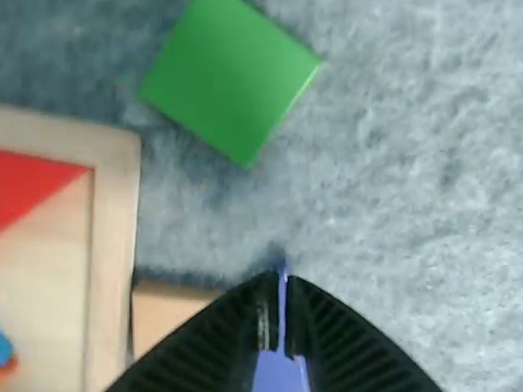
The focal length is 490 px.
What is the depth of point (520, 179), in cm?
14.1
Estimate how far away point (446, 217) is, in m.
0.146
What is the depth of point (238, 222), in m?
0.149
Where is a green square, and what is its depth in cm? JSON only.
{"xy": [227, 75], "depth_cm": 12.4}
